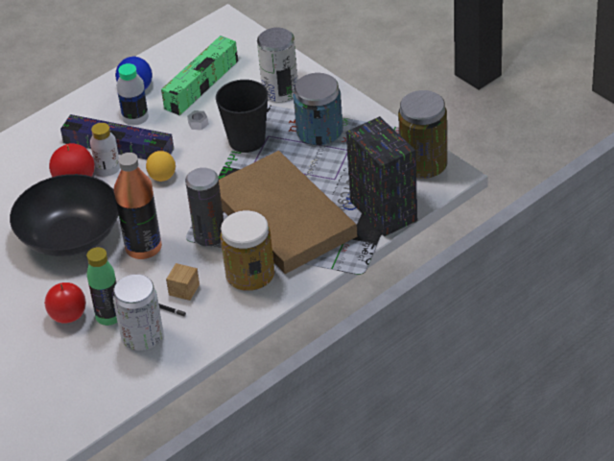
Q: What depth does the camera see the box at (200, 75) at? Answer in m. Roughly is fine.
A: 3.1 m
Q: depth check: the spot at pixel (239, 92) beyond the spot at pixel (284, 337)? Answer yes or no.
A: no
Q: How far apart are the box at (200, 75) and the jar at (137, 312) in real space, point to point? Answer in m. Roughly is fine.
A: 0.6 m
Q: the depth at the can at (204, 206)? Answer in m. Roughly is fine.
A: 2.8 m
Q: Find which of the jar at (137, 312) and the spot at pixel (201, 93) lies farther from the camera.
A: the spot at pixel (201, 93)
Q: Which is the closer of the two, the spot at pixel (608, 83) or the spot at pixel (162, 123)?
A: the spot at pixel (162, 123)
Q: How far from the camera would you say the spot at pixel (129, 286) is? Answer in m. Roughly is fine.
A: 2.7 m
